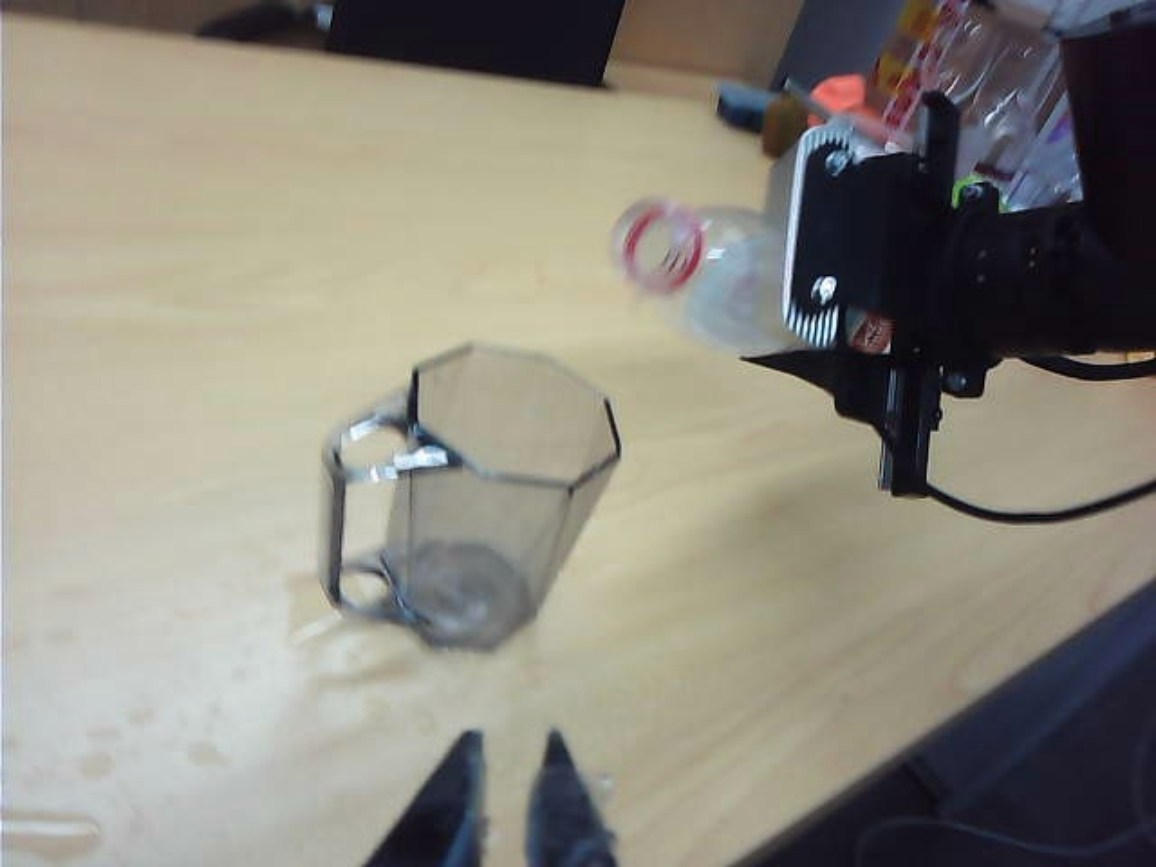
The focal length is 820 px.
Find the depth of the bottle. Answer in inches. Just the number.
12.4

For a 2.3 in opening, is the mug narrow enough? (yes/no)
no

